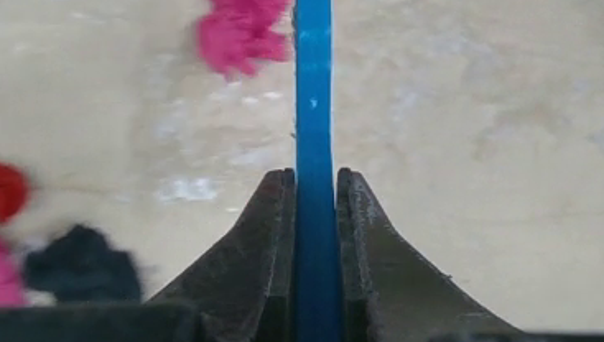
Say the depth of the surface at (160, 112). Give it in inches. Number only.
13.5
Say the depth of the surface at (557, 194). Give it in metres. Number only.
0.427
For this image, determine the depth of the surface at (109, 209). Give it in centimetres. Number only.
34.0
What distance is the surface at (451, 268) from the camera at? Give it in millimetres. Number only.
408
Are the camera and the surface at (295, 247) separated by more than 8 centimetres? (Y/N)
Y
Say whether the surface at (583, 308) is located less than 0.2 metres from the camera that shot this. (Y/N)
N
